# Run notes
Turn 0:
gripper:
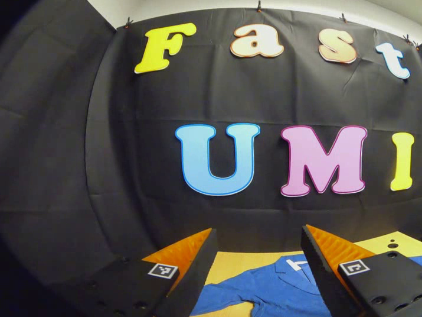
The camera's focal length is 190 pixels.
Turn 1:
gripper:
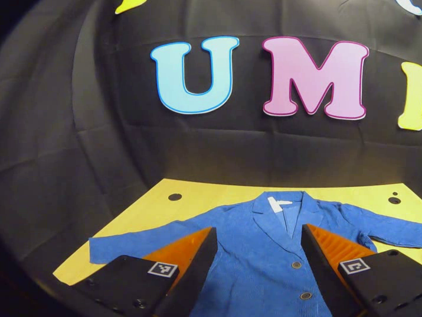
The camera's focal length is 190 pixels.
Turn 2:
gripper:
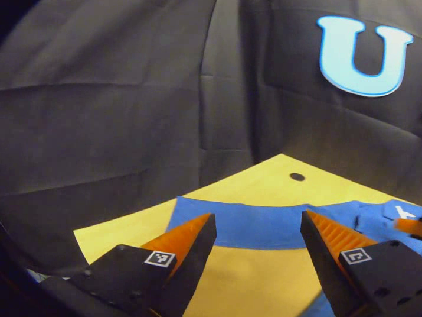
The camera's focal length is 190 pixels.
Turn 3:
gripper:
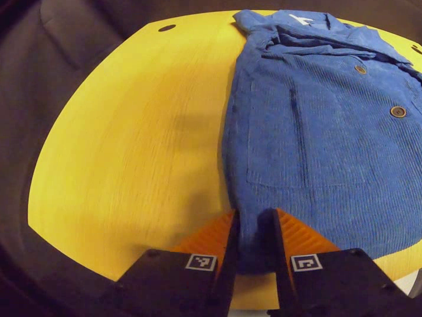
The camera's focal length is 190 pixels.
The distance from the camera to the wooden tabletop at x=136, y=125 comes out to 20.9 cm.
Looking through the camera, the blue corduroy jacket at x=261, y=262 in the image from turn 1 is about 35.9 cm away.
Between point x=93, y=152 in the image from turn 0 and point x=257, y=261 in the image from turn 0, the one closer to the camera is point x=257, y=261 in the image from turn 0.
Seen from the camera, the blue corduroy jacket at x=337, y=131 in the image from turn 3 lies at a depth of 13.9 cm.
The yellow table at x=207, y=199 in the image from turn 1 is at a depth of 70.1 cm.
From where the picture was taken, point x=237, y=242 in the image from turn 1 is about 44.3 cm away.
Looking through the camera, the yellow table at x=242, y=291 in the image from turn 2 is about 21.1 cm away.
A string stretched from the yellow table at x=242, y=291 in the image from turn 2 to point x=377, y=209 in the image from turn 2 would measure 45.6 cm.
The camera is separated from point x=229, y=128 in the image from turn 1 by 65.8 cm.
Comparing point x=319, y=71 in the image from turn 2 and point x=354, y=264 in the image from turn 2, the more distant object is point x=319, y=71 in the image from turn 2.
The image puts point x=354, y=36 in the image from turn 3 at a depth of 19.7 cm.
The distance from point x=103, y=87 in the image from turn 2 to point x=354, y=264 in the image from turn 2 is 77.8 cm.
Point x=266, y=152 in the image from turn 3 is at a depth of 14.9 cm.
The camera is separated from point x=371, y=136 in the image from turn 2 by 43.7 cm.
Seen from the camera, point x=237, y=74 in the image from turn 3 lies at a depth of 19.7 cm.
